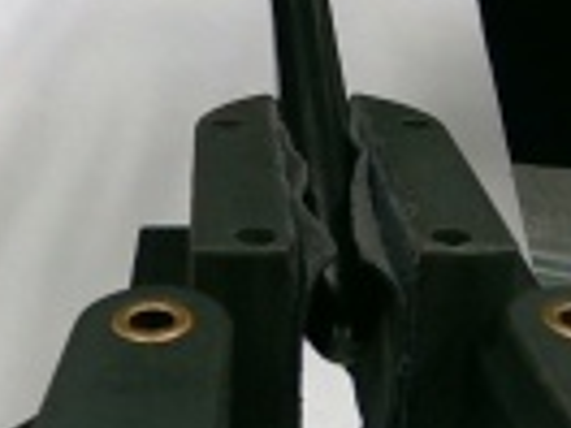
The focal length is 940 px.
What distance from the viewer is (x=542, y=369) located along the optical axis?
7.3 cm

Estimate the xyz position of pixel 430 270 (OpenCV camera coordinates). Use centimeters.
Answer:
(1.3, 0.5, 8.3)

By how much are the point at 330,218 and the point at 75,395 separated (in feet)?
0.152

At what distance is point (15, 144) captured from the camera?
349 millimetres

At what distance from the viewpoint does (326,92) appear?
0.124 metres

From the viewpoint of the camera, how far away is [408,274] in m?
0.085

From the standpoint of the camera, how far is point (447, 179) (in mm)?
99

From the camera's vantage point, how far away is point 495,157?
1.276ft

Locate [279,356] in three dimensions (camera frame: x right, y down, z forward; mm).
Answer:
(-1, 13, 85)

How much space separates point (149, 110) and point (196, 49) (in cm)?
6.1

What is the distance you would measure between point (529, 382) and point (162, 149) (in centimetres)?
29.8

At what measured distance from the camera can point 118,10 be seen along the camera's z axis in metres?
0.456

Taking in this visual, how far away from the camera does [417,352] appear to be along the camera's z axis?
3.31 inches

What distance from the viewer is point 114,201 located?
1.080 ft

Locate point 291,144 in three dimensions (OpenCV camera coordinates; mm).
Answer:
(1, -8, 115)

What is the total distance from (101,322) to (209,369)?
0.011 metres
